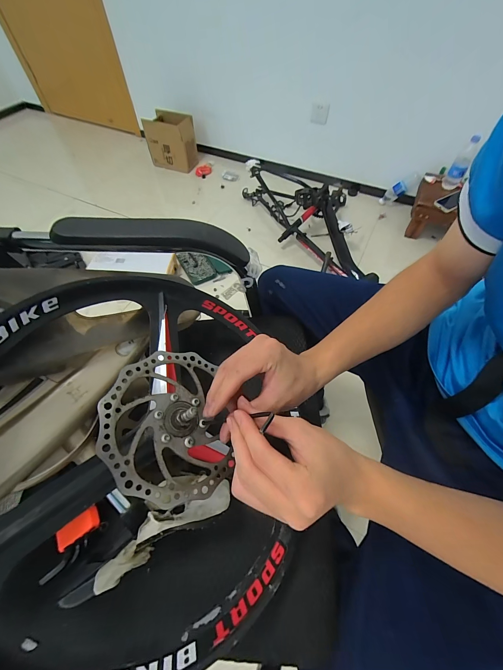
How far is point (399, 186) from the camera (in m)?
1.463
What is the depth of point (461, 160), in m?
1.182
